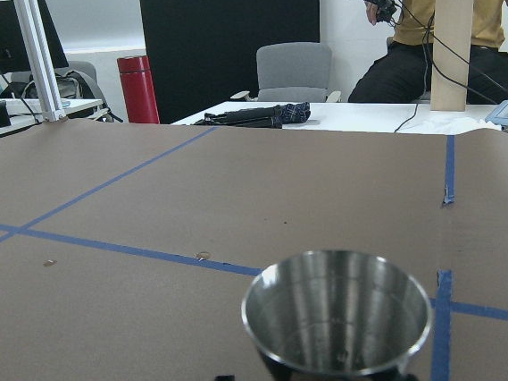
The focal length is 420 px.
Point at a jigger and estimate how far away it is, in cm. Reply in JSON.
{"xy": [330, 314], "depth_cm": 13.1}
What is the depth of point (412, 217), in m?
0.392
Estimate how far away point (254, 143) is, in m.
0.651
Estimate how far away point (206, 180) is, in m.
0.518
